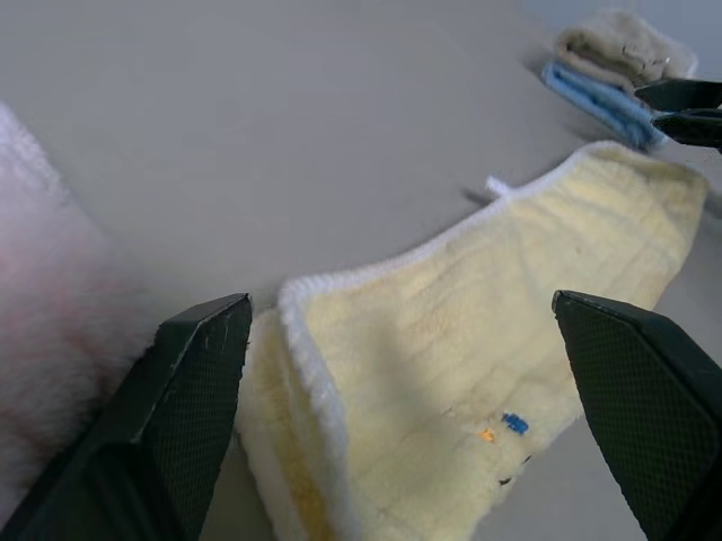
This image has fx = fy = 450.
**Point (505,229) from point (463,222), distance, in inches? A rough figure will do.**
Roughly 1 in in a straight line.

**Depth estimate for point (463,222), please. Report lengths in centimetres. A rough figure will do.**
I'd estimate 27 cm.

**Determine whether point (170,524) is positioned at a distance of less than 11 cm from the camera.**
Yes

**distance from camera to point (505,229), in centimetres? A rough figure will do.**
That's 28 cm.

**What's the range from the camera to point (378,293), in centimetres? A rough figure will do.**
About 21 cm from the camera.

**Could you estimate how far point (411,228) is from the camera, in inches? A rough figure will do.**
Point (411,228) sits about 10 in away.

